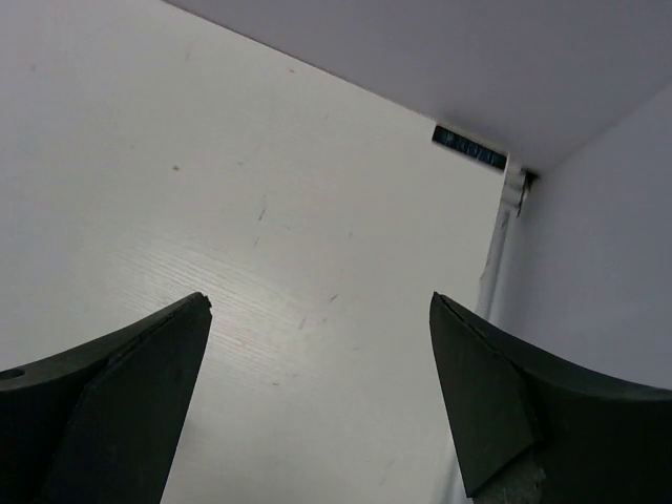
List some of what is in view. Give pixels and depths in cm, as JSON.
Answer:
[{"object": "small dark label", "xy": [469, 147], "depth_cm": 57.0}]

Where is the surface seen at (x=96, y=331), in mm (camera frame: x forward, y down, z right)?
(402, 72, -237)

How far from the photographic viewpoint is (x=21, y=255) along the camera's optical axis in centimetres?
40.9

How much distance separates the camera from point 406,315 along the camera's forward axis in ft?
1.554

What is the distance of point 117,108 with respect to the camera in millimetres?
478

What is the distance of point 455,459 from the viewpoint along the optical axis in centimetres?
43.7

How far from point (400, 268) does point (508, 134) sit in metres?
0.248

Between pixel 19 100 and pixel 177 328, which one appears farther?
pixel 19 100

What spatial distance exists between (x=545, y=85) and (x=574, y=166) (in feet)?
0.403

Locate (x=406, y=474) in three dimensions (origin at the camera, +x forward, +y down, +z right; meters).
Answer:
(0.419, 0.221, 0.072)

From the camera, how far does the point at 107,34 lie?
50.6 centimetres

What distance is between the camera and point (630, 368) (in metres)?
0.331

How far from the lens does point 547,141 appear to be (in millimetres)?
539

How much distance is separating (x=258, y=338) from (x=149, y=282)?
0.418 ft

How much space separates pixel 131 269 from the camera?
426 millimetres

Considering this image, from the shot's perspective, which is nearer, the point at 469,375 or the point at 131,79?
the point at 469,375

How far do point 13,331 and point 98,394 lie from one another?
1.329 ft

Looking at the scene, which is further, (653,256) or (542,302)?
(542,302)
